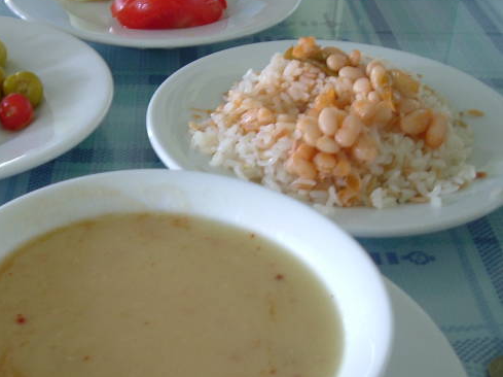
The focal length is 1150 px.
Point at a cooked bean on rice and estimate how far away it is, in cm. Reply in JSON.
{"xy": [338, 132], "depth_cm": 52.7}
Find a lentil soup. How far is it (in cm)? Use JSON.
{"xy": [154, 340], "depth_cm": 41.3}
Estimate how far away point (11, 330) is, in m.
0.42
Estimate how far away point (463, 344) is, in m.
0.47
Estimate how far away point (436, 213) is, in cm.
50.6
